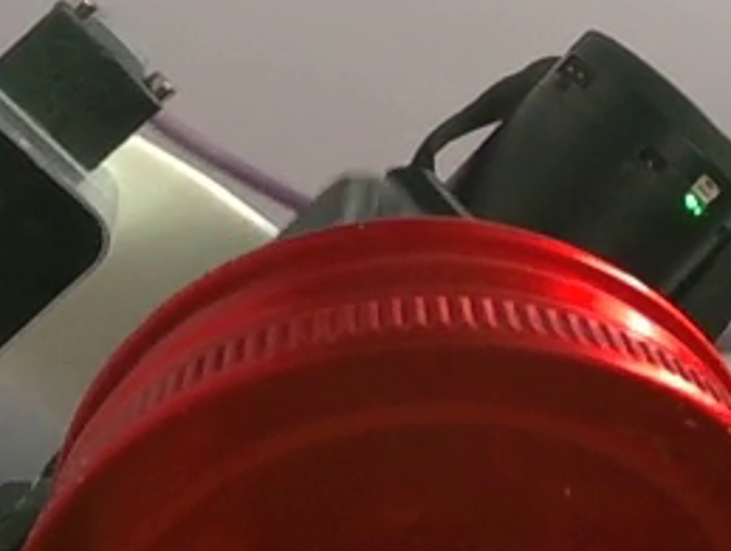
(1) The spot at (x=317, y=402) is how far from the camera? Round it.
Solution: 8 cm
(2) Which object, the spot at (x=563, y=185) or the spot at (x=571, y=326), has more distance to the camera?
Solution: the spot at (x=563, y=185)
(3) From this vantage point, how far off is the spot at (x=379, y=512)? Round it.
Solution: 8 cm
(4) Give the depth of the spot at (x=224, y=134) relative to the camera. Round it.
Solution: 71 cm
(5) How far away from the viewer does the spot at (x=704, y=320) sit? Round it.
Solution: 26 cm
